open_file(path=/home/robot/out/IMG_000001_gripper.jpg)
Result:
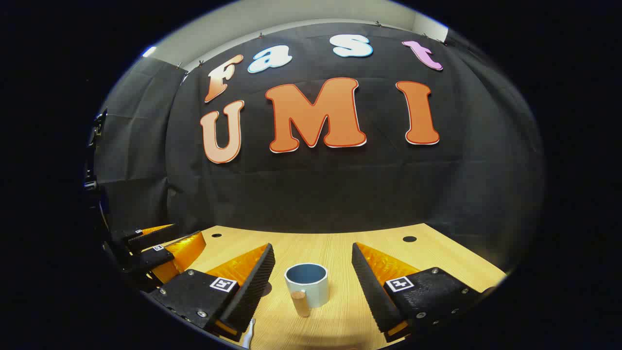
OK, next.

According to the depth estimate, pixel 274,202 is 67.2 cm from the camera.
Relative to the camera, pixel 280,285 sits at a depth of 30.9 cm.
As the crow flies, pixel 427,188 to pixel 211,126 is 108.9 cm.
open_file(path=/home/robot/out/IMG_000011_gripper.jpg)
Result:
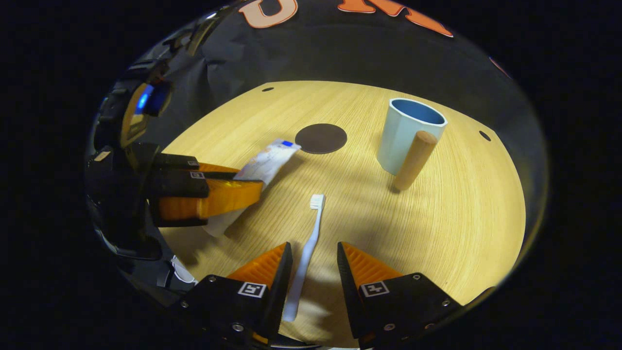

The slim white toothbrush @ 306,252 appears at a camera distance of 14.7 cm.
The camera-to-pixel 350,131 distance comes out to 27.8 cm.
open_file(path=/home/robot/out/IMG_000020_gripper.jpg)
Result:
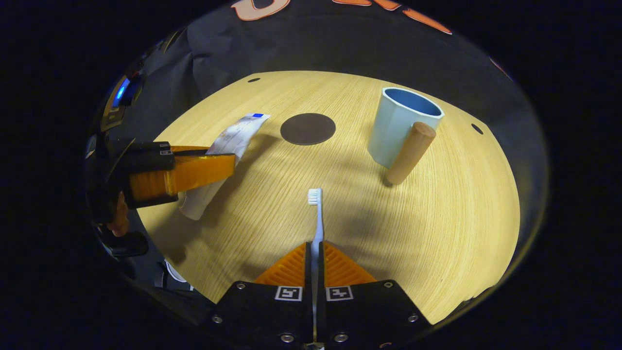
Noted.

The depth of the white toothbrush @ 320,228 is 14.9 cm.
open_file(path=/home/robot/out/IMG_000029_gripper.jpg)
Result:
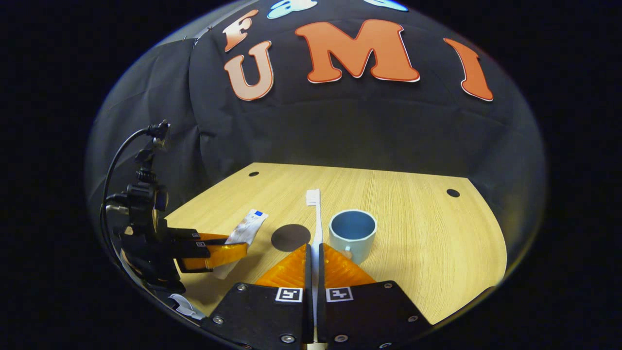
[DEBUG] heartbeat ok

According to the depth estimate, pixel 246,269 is 25.0 cm from the camera.
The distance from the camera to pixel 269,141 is 76.7 cm.
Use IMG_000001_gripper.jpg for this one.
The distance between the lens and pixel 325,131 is 55.7 cm.
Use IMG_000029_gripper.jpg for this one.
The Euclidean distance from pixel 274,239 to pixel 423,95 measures 63.8 cm.
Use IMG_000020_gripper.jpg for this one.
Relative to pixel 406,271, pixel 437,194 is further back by 4.8 cm.
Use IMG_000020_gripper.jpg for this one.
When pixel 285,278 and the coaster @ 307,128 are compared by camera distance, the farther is the coaster @ 307,128.
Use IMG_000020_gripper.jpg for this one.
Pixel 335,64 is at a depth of 44.2 cm.
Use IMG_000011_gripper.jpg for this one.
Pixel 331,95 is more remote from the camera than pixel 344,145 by 15.0 cm.
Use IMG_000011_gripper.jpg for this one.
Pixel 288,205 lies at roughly 19.6 cm from the camera.
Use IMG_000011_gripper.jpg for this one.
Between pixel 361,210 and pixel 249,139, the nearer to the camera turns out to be pixel 361,210.
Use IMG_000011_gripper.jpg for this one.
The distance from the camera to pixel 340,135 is 27.0 cm.
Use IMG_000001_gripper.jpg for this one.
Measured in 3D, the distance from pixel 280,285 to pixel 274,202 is 41.9 cm.
